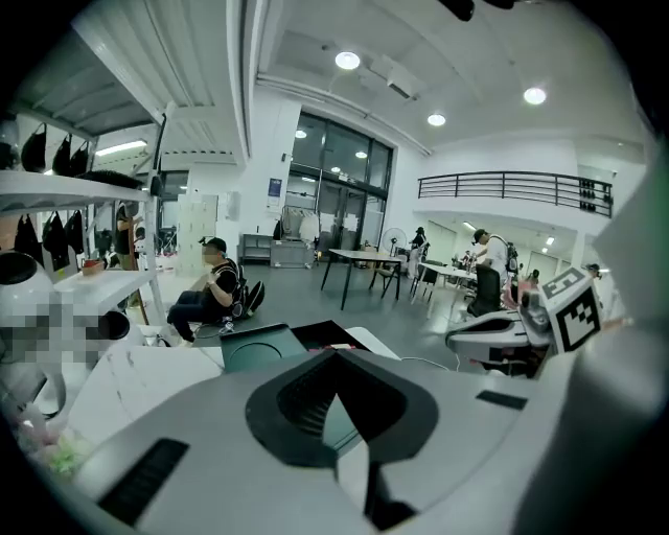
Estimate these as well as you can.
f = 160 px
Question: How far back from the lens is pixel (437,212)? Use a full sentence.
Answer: Looking through the camera, pixel (437,212) is about 198.6 in away.

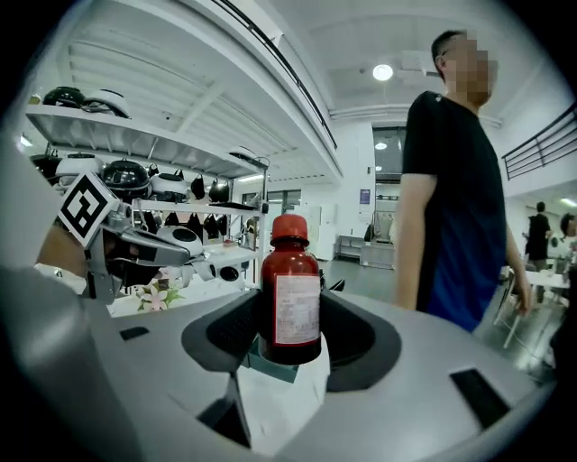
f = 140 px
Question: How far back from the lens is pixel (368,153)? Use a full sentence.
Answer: Looking through the camera, pixel (368,153) is about 150.2 in away.

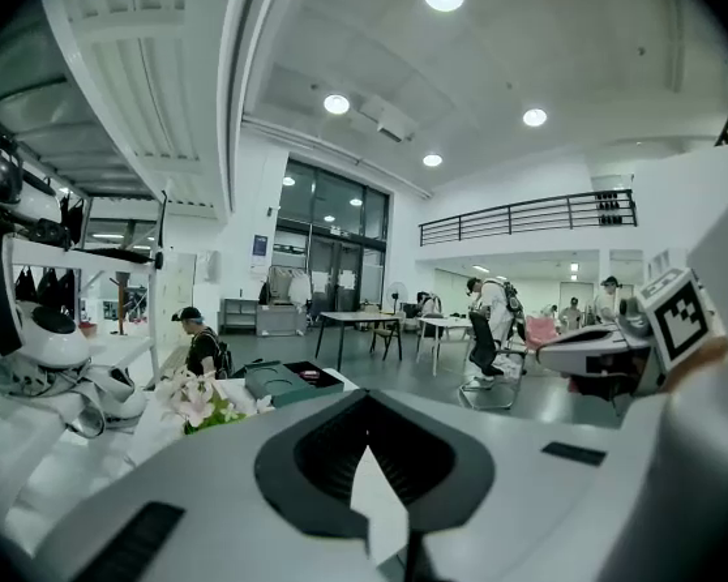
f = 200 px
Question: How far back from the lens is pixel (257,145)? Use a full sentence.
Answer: Looking through the camera, pixel (257,145) is about 158.4 in away.

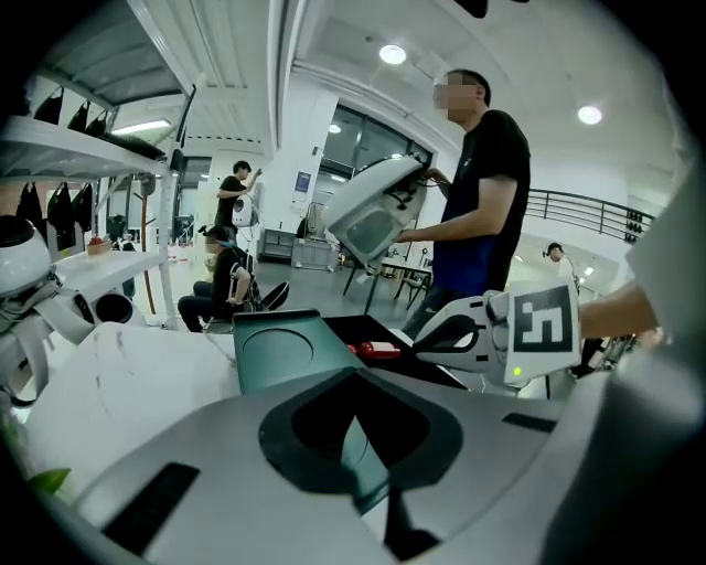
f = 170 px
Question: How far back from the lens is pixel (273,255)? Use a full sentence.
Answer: Looking through the camera, pixel (273,255) is about 149.1 in away.

